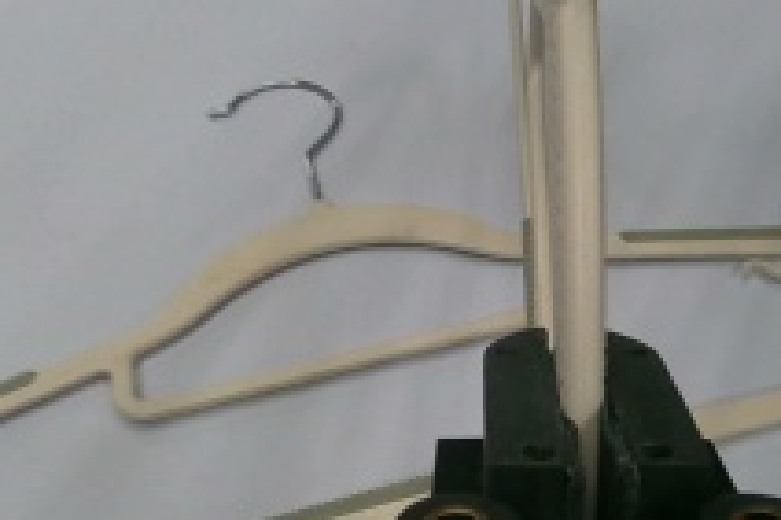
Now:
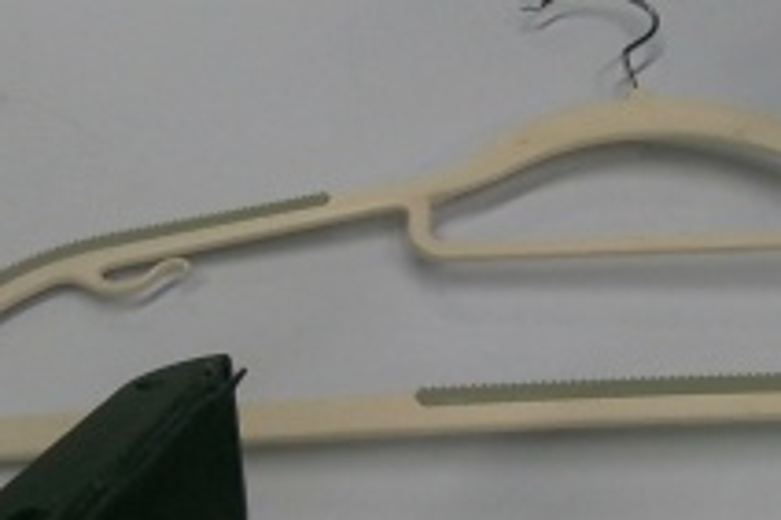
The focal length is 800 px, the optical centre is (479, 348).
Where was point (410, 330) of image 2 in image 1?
[121, 495]
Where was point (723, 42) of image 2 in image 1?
[409, 119]
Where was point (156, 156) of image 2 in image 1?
out of view
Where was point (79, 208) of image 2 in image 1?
out of view
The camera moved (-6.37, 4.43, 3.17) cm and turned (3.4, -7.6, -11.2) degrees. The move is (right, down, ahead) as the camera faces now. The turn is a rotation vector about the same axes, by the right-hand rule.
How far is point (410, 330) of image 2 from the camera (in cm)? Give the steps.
In image 1: (121, 495)
Lens distortion: small
Without the rotation = (121, 495) rotated by (-3.4, 7.6, 11.2) degrees = (214, 476)
Parallax in x = 214 - 410 = -196 px
Pixels from centre = 214 - 479 = -265 px
Depth = (focal length × move right - pixels from centre × move ahead) / parallax = (800 × (-6.37) - (-265) × 3.17) / (-196) = (-5096 - (-840.05)) / (-196) = -4255.95 / (-196) = 21.7 cm
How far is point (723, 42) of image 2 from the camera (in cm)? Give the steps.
In image 1: (409, 119)
Lens distortion: small
Without the rotation = (409, 119) rotated by (-3.4, 7.6, 11.2) degrees = (555, 170)
Parallax in x = 555 - 723 = -168 px
Pixels from centre = 555 - 479 = 76 px
Depth = (focal length × move right - pixels from centre × move ahead) / parallax = (800 × (-6.37) - 76 × 3.17) / (-168) = (-5096 - 240.92) / (-168) = -5336.92 / (-168) = 31.8 cm
